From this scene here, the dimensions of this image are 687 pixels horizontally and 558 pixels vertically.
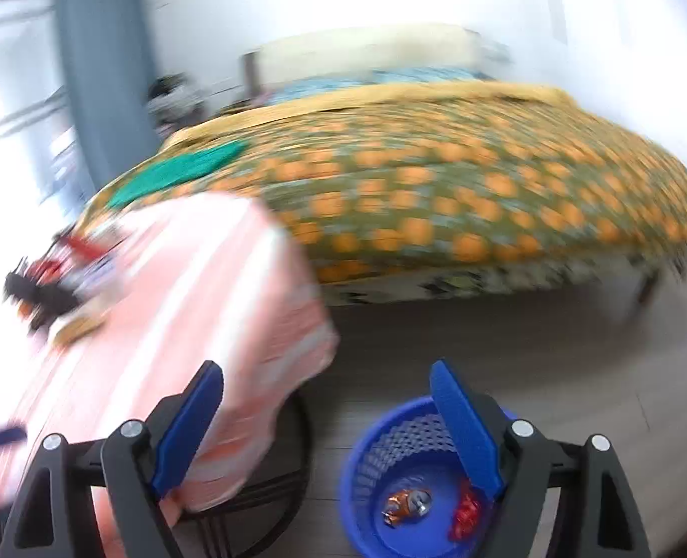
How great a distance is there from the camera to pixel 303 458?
0.550 meters

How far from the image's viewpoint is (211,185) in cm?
54.3

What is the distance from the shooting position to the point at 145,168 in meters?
0.785

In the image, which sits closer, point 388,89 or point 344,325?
point 344,325

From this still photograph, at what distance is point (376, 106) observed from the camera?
95.9 centimetres

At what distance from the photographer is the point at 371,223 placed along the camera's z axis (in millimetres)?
477

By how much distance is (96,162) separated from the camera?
1325 millimetres

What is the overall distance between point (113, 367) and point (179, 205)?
37.4 centimetres

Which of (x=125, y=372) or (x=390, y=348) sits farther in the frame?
(x=390, y=348)

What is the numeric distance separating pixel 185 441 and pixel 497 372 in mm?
726

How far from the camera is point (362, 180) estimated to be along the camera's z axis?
1.624 ft

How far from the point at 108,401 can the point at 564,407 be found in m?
0.803

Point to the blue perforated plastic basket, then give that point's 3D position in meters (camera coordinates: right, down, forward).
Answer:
(375,462), at (0.047, 0.249, 0.366)

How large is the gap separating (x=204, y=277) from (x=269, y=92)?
2167 millimetres

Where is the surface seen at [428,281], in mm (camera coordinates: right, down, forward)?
(173, 5, 612)

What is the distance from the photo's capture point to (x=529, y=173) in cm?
45.2

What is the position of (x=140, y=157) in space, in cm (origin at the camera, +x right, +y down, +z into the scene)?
(-132.4, -82.7, 160.6)

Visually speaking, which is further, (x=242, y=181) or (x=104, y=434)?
(x=242, y=181)
